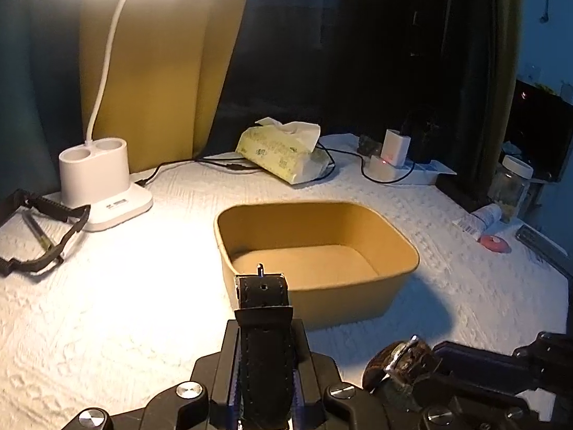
Prompt: For this image, determine the depth of the black watch. A rough figure will do.
Response: I'd estimate 10 cm.

Prompt: From the camera's point of view, is the tissue pack or the tan box farther away?
Response: The tissue pack sits farther back.

Prompt: What's your best estimate of how long the tissue pack is? A rough figure will do.
Response: Around 15 cm long.

Prompt: What is the direct line distance between the tissue pack at pixel column 283, row 148 and the tan box at pixel column 319, row 263? A rough figure will do.
Response: Straight line: 21 cm.

